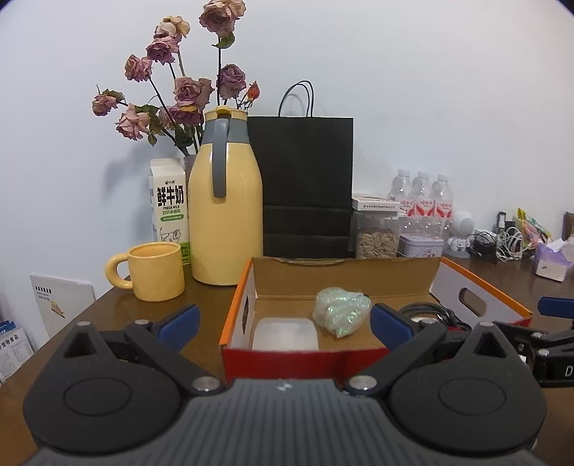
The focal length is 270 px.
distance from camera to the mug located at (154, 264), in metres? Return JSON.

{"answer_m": 0.374}

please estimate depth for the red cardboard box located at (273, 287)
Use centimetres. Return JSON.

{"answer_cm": 41.1}

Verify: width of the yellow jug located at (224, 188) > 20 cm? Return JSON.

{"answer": false}

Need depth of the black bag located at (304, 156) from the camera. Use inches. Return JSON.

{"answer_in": 21.9}

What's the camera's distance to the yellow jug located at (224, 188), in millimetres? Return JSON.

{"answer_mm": 405}

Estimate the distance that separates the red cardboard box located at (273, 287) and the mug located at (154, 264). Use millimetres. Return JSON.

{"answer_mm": 189}

